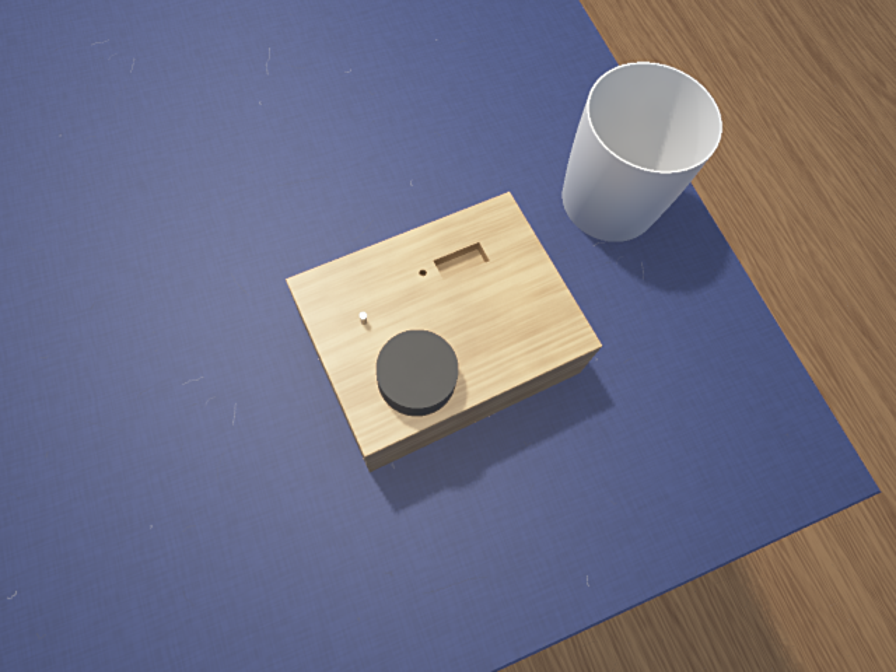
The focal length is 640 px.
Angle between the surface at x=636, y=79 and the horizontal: 89°
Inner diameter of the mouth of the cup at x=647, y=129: 9.7 cm
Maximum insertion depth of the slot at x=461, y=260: 1.1 cm
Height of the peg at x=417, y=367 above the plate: 2.1 cm
